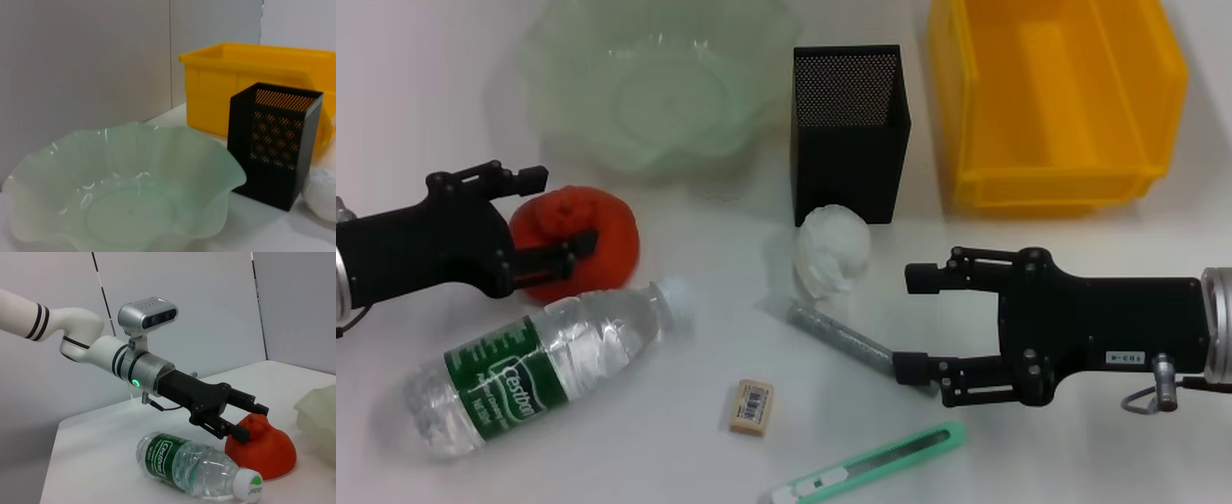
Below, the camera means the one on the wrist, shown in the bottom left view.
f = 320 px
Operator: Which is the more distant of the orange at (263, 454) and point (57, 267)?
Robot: point (57, 267)
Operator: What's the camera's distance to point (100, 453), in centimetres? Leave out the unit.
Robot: 56.8
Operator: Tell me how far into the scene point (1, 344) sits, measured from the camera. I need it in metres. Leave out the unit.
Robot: 0.747
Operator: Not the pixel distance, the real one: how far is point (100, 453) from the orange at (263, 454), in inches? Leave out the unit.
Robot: 11.9
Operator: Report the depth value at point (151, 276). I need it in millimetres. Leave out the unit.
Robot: 811
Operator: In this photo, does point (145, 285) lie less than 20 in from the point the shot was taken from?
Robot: No.
